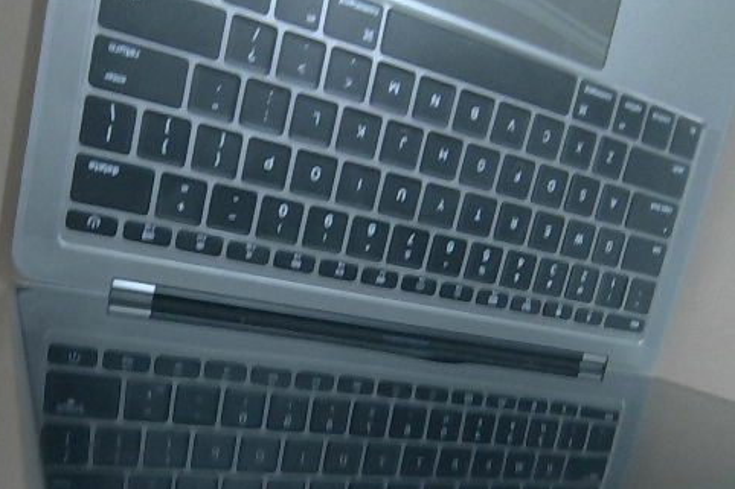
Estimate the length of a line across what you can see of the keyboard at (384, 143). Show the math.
True span ~ 10.4 cm
Edge pixels: (359, 288), (408, 11)
Apparent span = sqrt((408 - 359)**2 + (288 - 11)**2) = 281 px
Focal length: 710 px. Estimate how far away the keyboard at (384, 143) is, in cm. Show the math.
Distance from the camera = focal length * true span / apparent span = 710 * 10.4 / 281 = 26.3 cm
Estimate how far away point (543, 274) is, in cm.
31.3
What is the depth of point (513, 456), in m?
0.169
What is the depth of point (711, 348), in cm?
37.6
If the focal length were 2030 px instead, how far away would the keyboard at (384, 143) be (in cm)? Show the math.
Distance from the camera = focal length * true span / apparent span = 2030 * 10.4 / 281 = 75.1 cm
